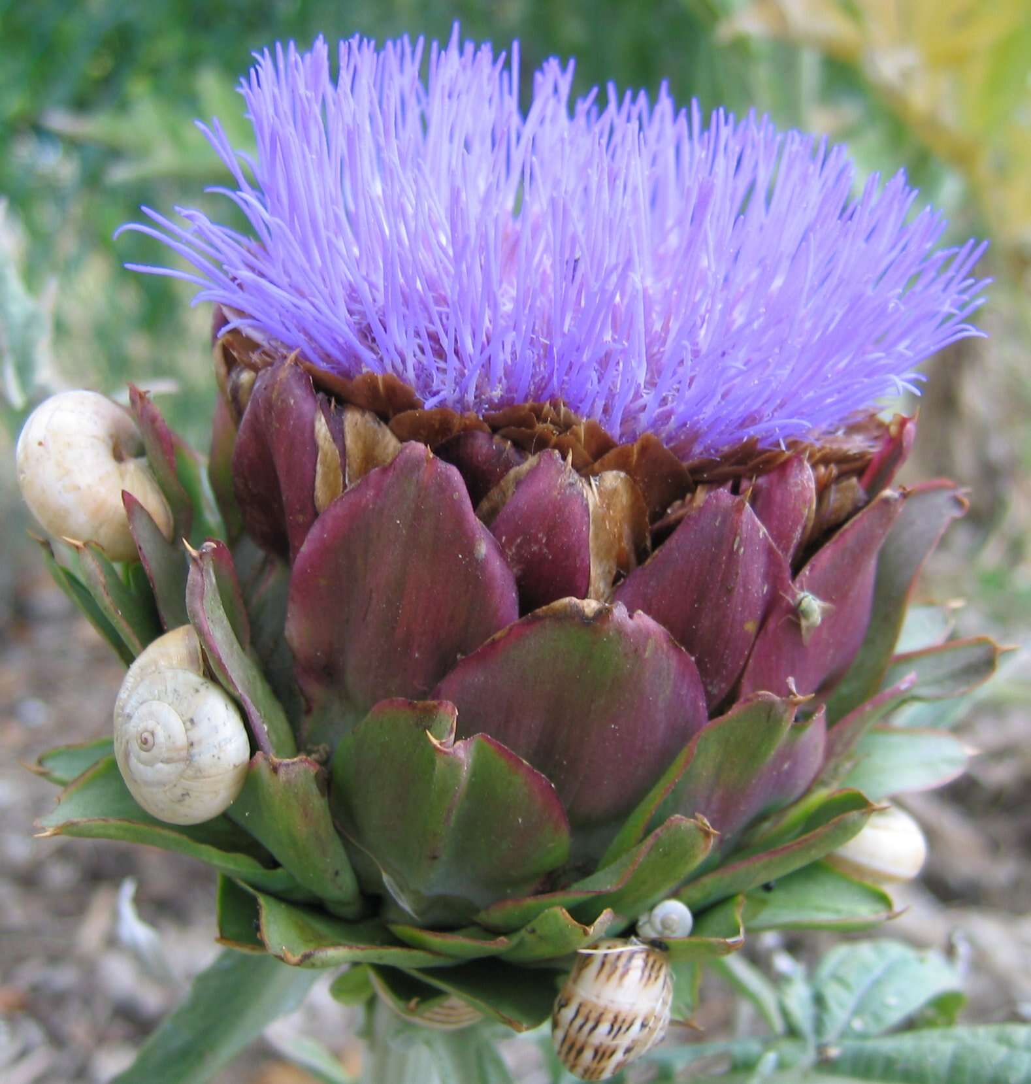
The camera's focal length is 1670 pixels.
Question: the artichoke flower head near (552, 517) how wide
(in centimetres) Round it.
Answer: 10 cm

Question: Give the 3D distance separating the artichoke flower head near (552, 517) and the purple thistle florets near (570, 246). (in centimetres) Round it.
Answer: 3 cm

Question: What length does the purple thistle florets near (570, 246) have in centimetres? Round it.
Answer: 9 cm

